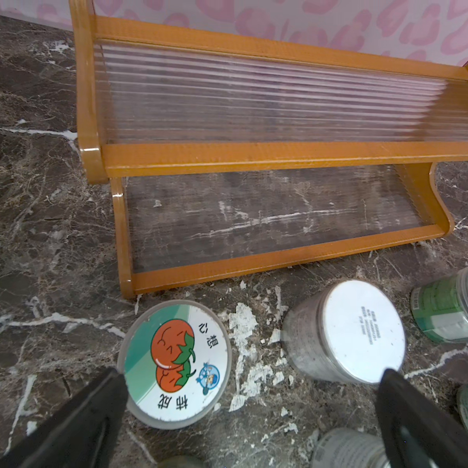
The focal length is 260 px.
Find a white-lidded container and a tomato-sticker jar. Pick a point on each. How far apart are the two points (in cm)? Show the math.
White-lidded container: pixel (342, 332), depth ≈ 22.6 cm
Tomato-sticker jar: pixel (176, 351), depth ≈ 19.7 cm
Gap in the image plane ≈ 13.5 cm
Depth gap = 22.6 - 19.7 = 2.9 cm
Distance = √(gap in the image plane² + depth gap²) = √(13.5² + 2.9²) = 13.8 cm
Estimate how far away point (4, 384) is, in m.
0.228
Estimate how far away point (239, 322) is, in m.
0.303
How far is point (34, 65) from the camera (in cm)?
36.9
